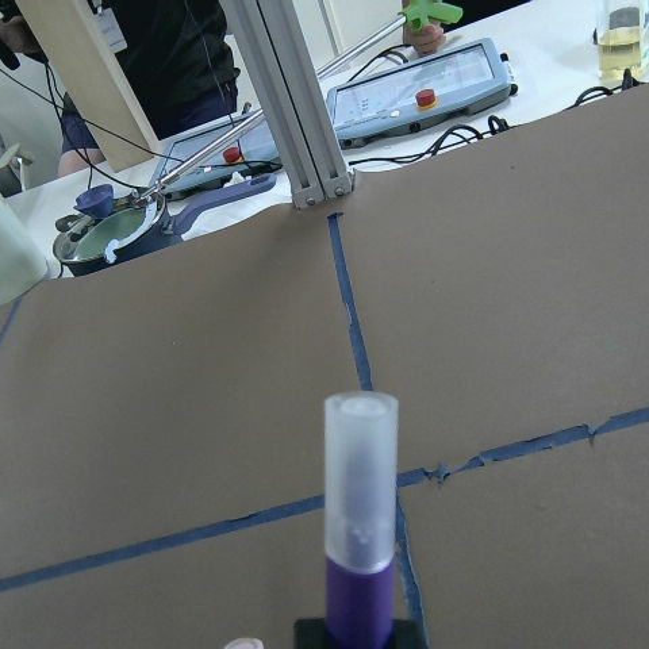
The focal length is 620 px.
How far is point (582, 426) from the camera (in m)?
0.38
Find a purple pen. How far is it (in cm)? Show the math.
Position in the image: (361, 419)
Edges: (326, 520), (394, 520)
Size in pixels = 394 - 326 = 68 px
Actual size: about 1.5 cm
Depth = focal length * actual size / size in pixels = 620 * 1.5 / 68 = 13.7 cm
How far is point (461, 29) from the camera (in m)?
1.24
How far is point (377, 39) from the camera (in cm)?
112.5
